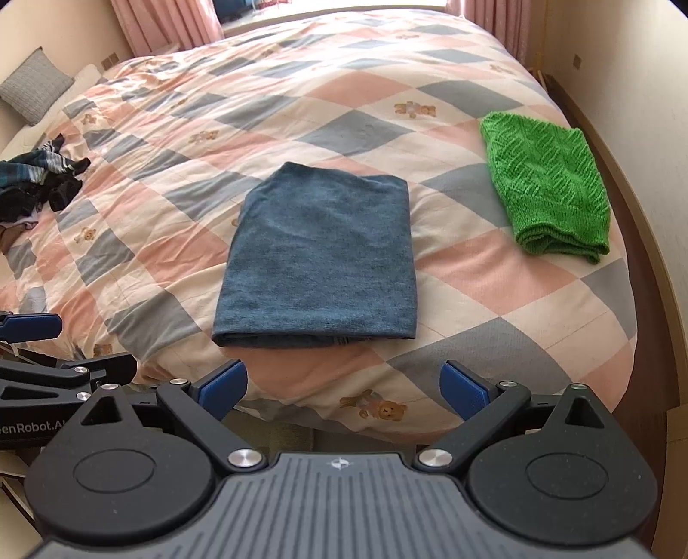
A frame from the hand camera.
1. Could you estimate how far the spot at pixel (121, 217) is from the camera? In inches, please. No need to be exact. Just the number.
21
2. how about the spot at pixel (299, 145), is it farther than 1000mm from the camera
No
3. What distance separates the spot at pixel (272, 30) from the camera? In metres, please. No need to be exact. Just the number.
1.01
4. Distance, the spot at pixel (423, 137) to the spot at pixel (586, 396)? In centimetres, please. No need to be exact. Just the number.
54
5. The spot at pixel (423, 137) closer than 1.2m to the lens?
Yes
